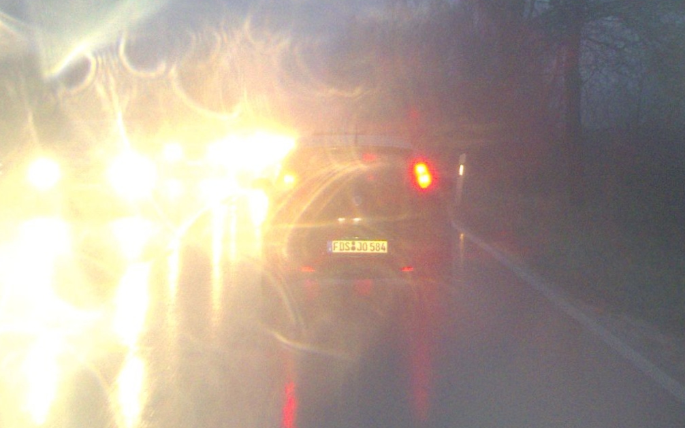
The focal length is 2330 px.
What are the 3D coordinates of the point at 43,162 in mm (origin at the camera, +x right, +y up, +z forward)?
(-5296, 899, 41411)

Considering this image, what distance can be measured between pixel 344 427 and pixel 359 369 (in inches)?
19.6

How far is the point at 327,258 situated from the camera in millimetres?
19248

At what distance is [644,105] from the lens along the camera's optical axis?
19144mm

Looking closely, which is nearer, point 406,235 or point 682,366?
point 682,366

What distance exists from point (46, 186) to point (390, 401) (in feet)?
74.4

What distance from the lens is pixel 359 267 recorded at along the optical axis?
1924cm

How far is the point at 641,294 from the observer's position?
20.8 meters

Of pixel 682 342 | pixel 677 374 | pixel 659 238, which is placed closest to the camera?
pixel 677 374

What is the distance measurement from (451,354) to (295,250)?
1.57m

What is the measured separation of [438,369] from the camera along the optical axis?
19.2 m

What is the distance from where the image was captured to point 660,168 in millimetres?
19121

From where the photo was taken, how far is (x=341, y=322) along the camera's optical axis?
19.3 meters

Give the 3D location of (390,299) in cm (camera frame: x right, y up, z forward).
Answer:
(39, -69, 1925)

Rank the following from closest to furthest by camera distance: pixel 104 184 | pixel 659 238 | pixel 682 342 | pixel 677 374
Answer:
pixel 677 374, pixel 682 342, pixel 659 238, pixel 104 184

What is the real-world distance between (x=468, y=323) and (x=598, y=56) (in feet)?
8.00

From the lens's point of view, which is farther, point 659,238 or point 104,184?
point 104,184

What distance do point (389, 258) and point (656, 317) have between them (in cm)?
225

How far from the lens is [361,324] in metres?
19.2

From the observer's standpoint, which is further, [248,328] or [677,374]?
[248,328]

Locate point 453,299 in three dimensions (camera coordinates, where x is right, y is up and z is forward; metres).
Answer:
(0.91, -0.70, 19.16)

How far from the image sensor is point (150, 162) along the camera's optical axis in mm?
41548

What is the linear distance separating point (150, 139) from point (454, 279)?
22.9 m
